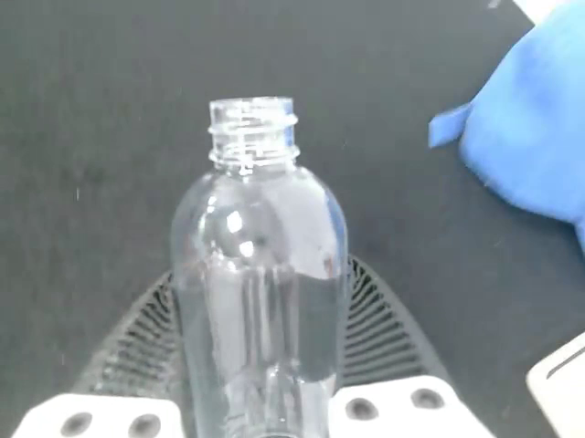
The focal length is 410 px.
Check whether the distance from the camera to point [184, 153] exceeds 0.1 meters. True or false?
true
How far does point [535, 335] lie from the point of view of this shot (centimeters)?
Roughly 21.5 centimeters.
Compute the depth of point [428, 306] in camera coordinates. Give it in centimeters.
Roughly 21.2 centimeters from the viewpoint.
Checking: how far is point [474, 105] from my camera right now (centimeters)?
Looks like 25.9 centimeters.
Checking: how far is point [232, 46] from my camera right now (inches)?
It's roughly 10.2 inches from the lens.
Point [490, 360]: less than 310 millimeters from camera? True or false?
true
